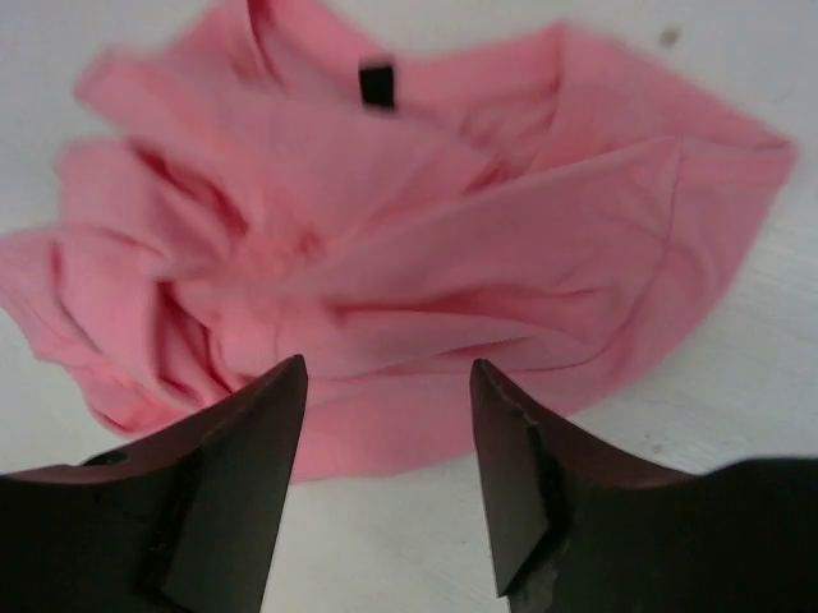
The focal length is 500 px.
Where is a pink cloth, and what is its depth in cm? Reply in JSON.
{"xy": [555, 204], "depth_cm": 19.5}
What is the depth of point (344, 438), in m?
0.259
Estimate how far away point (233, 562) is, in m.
0.090
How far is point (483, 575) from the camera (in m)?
0.249
